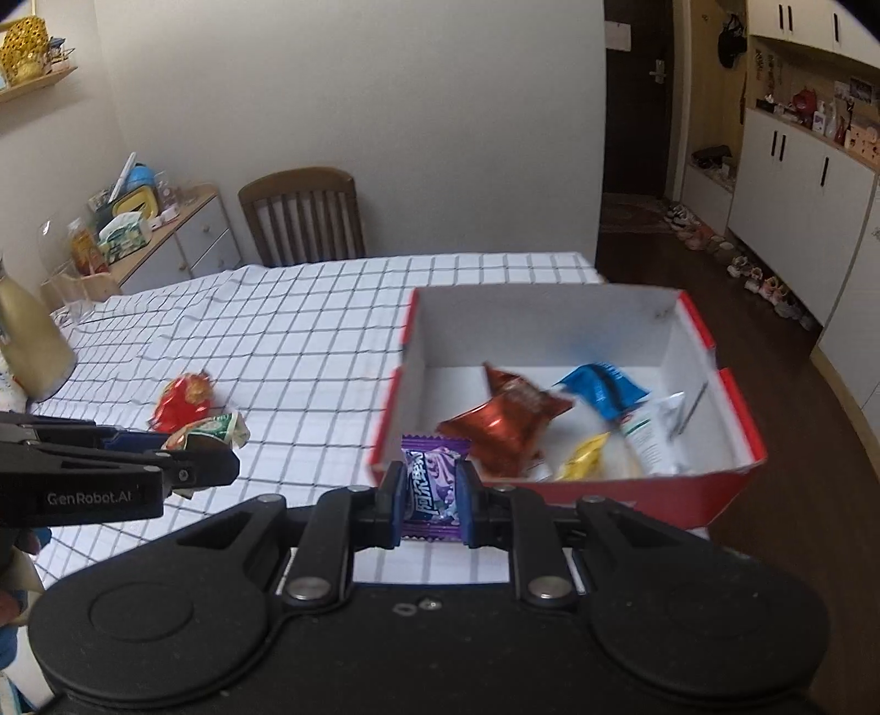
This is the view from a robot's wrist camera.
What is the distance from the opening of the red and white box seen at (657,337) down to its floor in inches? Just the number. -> 4.0
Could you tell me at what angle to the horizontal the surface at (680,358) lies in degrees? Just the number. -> 88
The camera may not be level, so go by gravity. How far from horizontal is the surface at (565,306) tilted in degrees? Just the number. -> 85
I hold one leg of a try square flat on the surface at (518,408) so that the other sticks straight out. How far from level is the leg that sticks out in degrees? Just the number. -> 67
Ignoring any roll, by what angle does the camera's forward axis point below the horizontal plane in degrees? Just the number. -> 43
